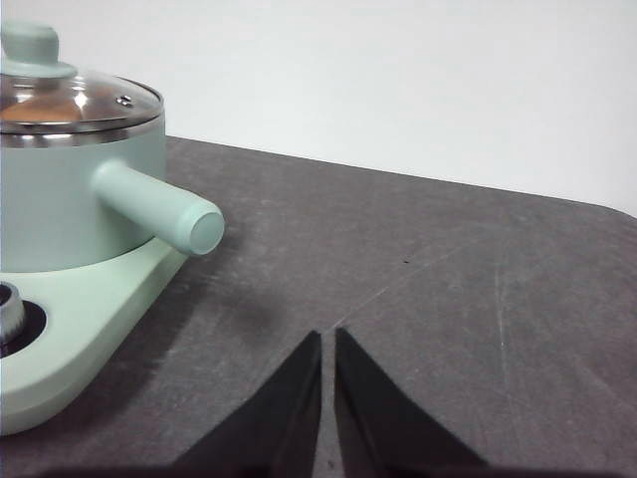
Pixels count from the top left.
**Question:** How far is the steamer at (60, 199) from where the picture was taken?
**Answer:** around 26.2 centimetres

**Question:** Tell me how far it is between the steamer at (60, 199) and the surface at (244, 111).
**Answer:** around 48.7 centimetres

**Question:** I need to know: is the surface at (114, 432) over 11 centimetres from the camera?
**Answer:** yes

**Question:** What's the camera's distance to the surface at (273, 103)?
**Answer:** around 70.2 centimetres

